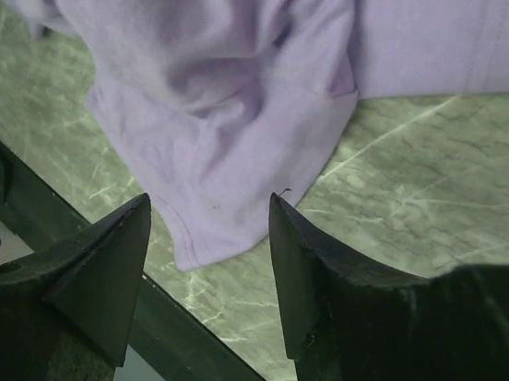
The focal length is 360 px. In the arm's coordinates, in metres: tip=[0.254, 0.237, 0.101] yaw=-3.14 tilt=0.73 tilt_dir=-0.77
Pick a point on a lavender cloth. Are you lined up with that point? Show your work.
Lavender cloth: pixel (230, 45)
Going straight down, the gripper lands at: (292, 143)
Error right in the image: about -0.020 m
Error up in the image: about 0.058 m
Image right, in the arm's axes = (cos(yaw), sin(yaw)) = (cos(-3.14), sin(-3.14)) = (-1.000, -0.002)
Image up, in the arm's axes = (-sin(yaw), cos(yaw)) = (0.002, -1.000)
Move = error right * image right + error up * image up = -0.020 * (-1.000, -0.002) + 0.058 * (0.002, -1.000) = (0.020, -0.058) m
Goal = tip + move = (0.254, 0.237) + (0.020, -0.058) = (0.274, 0.179) m
Distance to move = sqrt(0.020^2 + (-0.058)^2) = 0.061 m
Lined up (within 0.02 m)? 0.061 >= 0.02, so no
